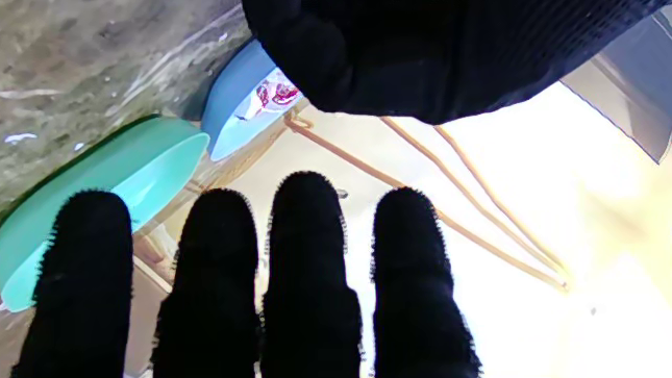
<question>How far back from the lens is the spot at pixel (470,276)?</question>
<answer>80.8 cm</answer>
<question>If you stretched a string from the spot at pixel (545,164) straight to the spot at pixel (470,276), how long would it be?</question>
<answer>24.2 cm</answer>
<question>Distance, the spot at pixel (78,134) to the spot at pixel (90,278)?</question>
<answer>15.7 cm</answer>
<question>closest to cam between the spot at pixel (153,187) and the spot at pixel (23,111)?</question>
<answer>The spot at pixel (23,111)</answer>
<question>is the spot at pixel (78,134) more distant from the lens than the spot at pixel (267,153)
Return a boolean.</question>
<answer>False</answer>
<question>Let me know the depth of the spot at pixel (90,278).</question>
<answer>9.6 cm</answer>
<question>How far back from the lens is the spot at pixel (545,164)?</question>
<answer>92.3 cm</answer>
